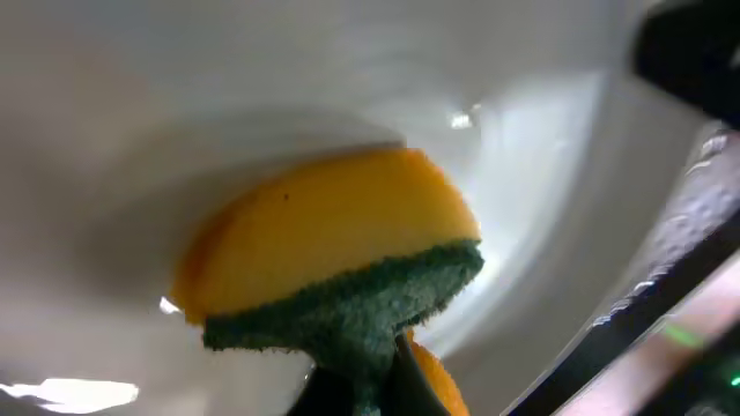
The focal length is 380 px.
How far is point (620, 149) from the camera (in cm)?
13.4
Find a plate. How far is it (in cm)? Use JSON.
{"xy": [231, 94], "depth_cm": 7.0}
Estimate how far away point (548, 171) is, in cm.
12.1
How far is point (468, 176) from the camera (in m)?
0.103
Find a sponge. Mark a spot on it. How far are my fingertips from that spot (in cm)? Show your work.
Where the fingertips would meet: pixel (367, 341), depth ≈ 9.5 cm
Sponge: pixel (335, 254), depth ≈ 7.6 cm
Forward = object depth − fingertip depth = 7.6 − 9.5 = -1.9 cm
Right of the fingertips ≈ -0.6 cm
Down from the fingertips ≈ -2.4 cm
Straight-line distance = √(forward² + right² + down²) = √((-1.9)² + (-0.6)² + (-2.4)²) = 3.1 cm
